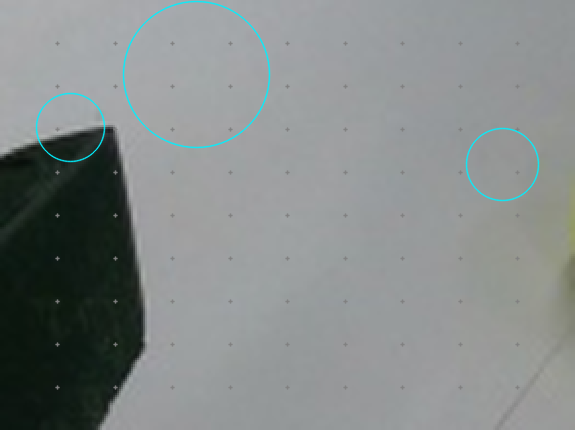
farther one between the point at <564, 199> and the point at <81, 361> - the point at <564, 199>
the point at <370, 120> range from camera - 35.8 centimeters
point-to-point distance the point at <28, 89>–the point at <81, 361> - 28.7 centimeters
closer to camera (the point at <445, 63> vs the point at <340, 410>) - the point at <340, 410>
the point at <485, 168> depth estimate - 34.5 centimeters
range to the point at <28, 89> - 36.1 centimeters
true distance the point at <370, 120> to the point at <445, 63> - 4.8 centimeters
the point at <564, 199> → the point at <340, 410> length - 12.1 centimeters
